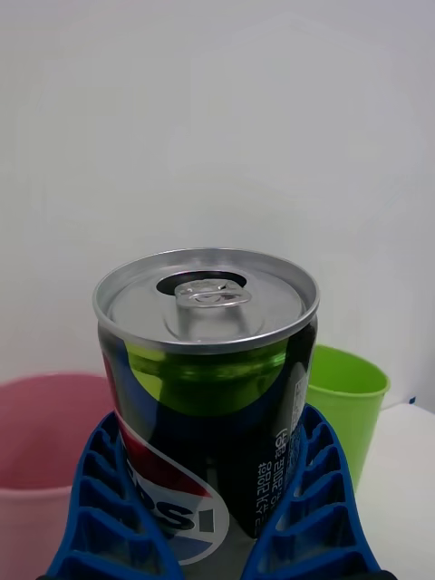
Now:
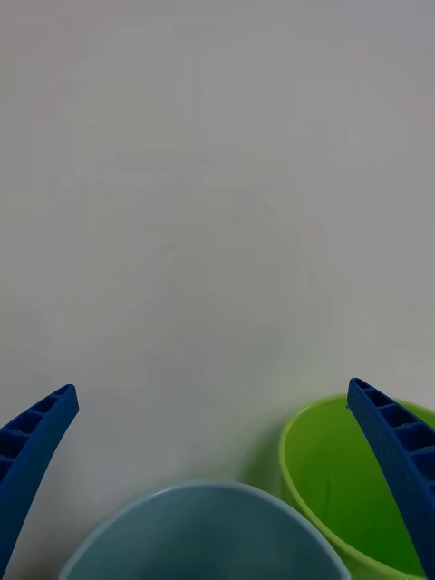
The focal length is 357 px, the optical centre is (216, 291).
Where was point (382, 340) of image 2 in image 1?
[335, 323]
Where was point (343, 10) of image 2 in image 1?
[322, 137]
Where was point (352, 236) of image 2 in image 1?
[319, 249]
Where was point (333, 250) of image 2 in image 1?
[307, 254]
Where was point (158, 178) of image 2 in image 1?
[228, 196]
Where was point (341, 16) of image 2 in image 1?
[321, 140]
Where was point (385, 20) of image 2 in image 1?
[345, 144]
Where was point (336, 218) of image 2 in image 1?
[310, 237]
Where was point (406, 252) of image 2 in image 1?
[353, 270]
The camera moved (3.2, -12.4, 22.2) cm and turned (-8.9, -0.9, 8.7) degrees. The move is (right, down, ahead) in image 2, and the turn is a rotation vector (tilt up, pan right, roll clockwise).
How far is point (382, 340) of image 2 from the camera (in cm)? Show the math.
In image 1: (335, 323)
Lens distortion: small
Corrected for the turn = (335, 323) rotated by (8.9, 0.9, -8.7) degrees = (341, 249)
Parallax in y = 249 - 340 = -91 px
Pixels from centre = 249 - 291 = -42 px
Depth = (focal length * move down - pixels from centre * move ahead) / parallax = (357 * (-12.4) - (-42) * 22.2) / (-91) = (-4426.8 - (-932.4)) / (-91) = -3494.4 / (-91) = 38.4 cm
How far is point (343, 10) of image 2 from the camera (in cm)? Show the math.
In image 1: (322, 137)
Lens distortion: small
Corrected for the turn = (322, 137) rotated by (8.9, 0.9, -8.7) degrees = (307, 48)
Parallax in y = 48 - 10 = 38 px
Pixels from centre = 48 - 291 = -243 px
Depth = (focal length * move down - pixels from centre * move ahead) / parallax = (357 * (-12.4) - (-243) * 22.2) / 38 = (-4426.8 - (-5394.6)) / 38 = 967.8 / 38 = 25.5 cm
